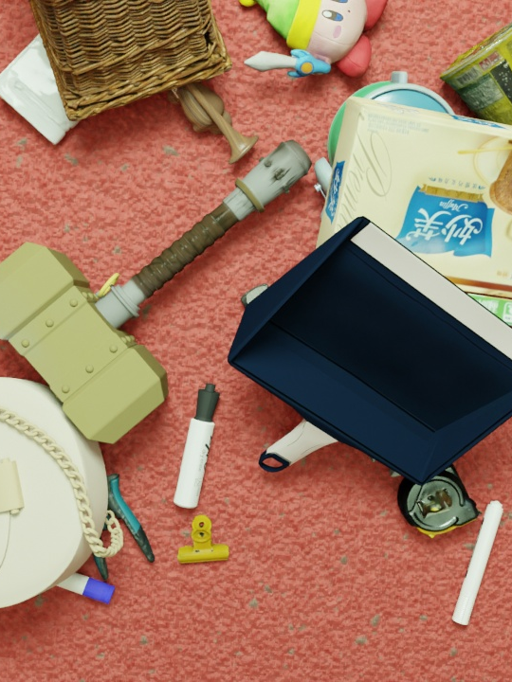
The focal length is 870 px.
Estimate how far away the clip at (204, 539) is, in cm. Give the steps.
Edge pixels: (177, 552), (229, 552)
Actual size ≈ 5.3 cm
Size in pixels = 229 - 177 = 52 px
Depth = focal length × actual size / size in pixels = 870 × 5.3 / 52 = 88.7 cm
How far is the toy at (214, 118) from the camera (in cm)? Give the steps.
Edge pixels: (176, 87), (241, 158)
Actual size ≈ 9.4 cm
Size in pixels = √((241 - 176)² + (158 - 87)²) = 96 px
Depth = focal length × actual size / size in pixels = 870 × 9.4 / 96 = 85.2 cm
